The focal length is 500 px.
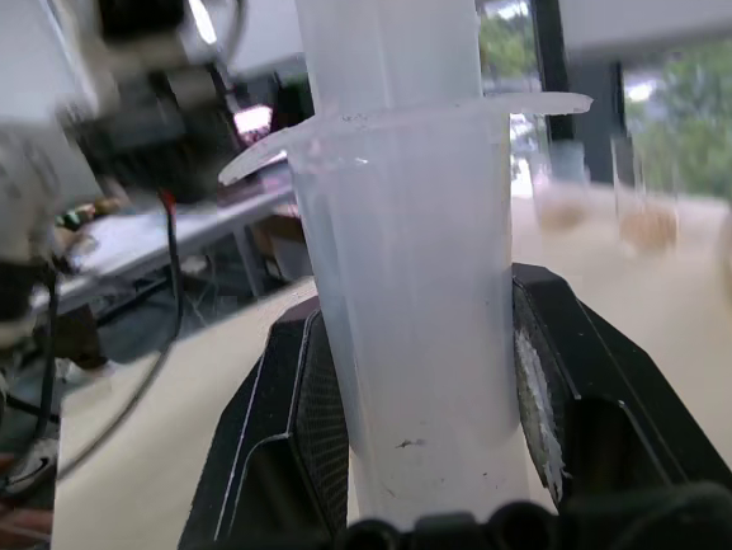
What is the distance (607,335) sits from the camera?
66 millimetres

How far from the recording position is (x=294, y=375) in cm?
6.9

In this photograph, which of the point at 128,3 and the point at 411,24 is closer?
the point at 411,24

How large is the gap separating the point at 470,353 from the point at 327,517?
0.032 metres

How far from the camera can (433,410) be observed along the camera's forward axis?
0.269 feet

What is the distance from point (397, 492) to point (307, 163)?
0.059 meters

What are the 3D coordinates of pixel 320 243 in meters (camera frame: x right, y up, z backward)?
(-0.007, 0.005, -0.078)

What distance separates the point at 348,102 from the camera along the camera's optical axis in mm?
75

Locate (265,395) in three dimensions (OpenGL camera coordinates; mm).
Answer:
(-13, -16, -67)

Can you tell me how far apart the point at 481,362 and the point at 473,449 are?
0.054 feet

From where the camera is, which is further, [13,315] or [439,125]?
[13,315]

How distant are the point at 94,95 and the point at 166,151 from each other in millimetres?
37

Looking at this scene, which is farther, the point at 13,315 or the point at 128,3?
the point at 13,315

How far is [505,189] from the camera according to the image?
0.251ft

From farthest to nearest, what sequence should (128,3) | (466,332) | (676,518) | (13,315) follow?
(13,315), (128,3), (466,332), (676,518)

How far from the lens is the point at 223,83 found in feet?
0.669

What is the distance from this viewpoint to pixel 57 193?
0.260 m

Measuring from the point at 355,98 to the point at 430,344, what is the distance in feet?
0.128

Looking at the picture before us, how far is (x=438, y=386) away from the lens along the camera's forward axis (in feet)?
0.264

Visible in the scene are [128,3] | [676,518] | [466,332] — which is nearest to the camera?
[676,518]

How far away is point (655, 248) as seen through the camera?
525mm

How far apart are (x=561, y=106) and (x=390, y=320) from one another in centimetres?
4.2

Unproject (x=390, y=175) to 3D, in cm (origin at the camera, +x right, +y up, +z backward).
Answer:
(0.3, 1.4, -7.2)
